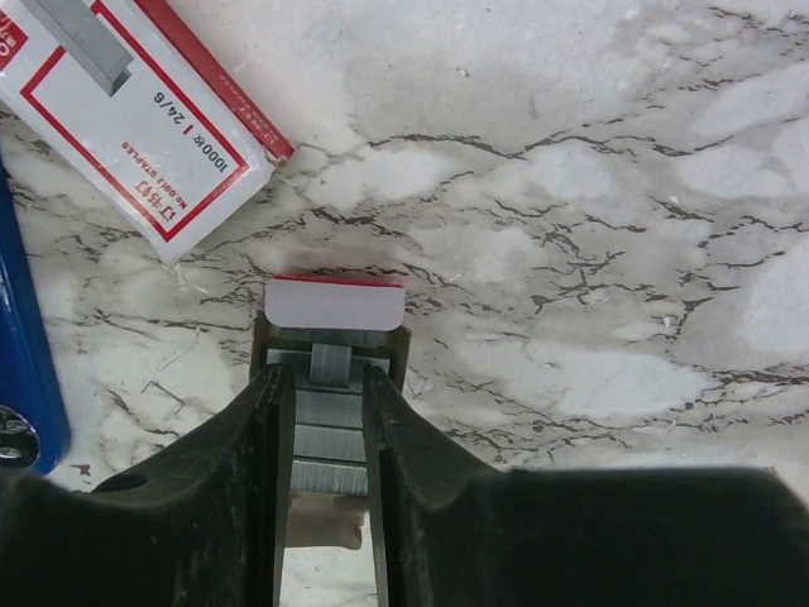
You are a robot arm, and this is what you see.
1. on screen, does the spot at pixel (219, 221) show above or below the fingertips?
above
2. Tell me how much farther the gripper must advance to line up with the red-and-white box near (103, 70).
~2.7 centimeters
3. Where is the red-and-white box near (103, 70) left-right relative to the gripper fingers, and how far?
left by 4.4 centimeters
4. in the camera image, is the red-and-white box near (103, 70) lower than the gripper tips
no
